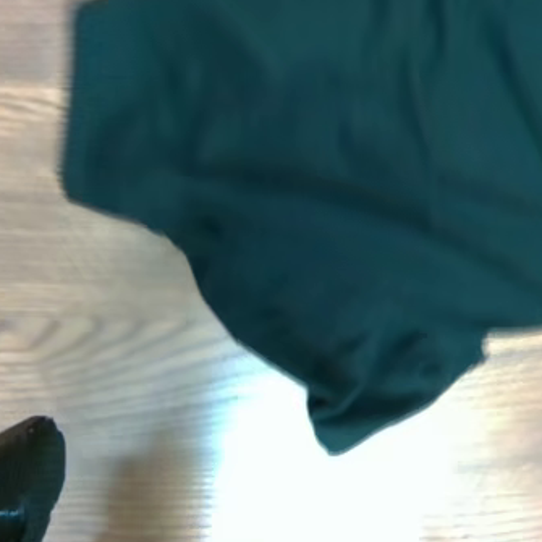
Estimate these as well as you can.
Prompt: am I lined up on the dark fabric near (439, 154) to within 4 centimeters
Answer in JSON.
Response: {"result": false}

